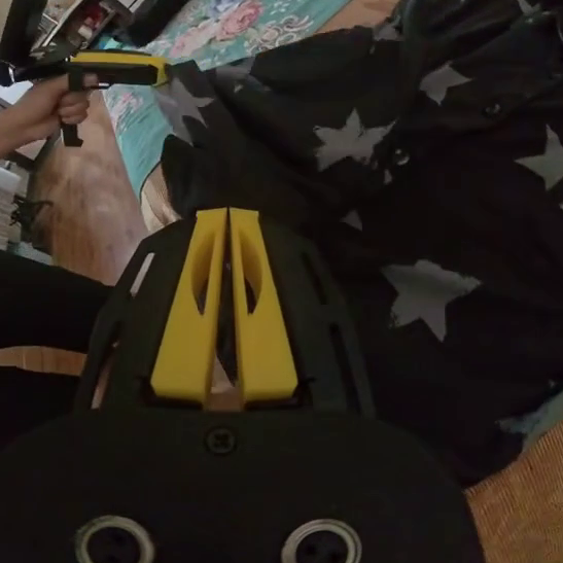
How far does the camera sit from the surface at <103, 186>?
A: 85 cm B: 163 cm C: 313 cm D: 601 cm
B: 163 cm
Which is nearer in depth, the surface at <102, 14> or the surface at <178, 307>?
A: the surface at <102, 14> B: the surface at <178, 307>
B: the surface at <178, 307>
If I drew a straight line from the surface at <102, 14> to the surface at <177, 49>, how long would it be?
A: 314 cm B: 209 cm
A: 314 cm
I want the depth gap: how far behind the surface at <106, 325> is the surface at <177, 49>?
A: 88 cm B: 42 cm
B: 42 cm
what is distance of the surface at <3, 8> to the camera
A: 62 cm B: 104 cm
B: 104 cm
